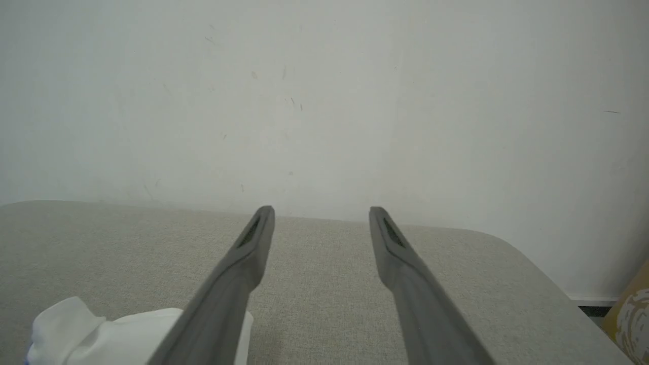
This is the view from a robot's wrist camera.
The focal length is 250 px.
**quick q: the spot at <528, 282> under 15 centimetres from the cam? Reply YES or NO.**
NO

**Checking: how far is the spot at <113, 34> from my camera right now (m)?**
0.52 metres

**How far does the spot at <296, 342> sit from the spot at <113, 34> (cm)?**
69 centimetres

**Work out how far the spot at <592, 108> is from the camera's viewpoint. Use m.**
0.49 metres

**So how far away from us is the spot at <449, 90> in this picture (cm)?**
50 centimetres

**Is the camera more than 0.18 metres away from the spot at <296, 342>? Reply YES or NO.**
YES

